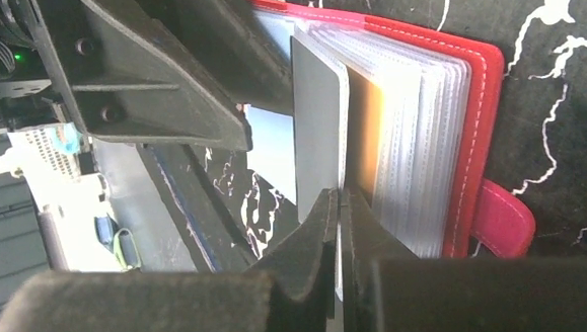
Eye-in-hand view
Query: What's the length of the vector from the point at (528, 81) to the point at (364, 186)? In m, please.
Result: approx. 0.058 metres
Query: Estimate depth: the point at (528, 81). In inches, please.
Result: approx. 4.3 inches
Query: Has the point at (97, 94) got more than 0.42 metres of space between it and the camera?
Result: nope
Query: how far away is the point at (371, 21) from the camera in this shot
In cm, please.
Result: approx. 15.3 centimetres
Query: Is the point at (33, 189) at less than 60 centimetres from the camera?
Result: nope
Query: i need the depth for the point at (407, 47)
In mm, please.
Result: approx. 134 millimetres
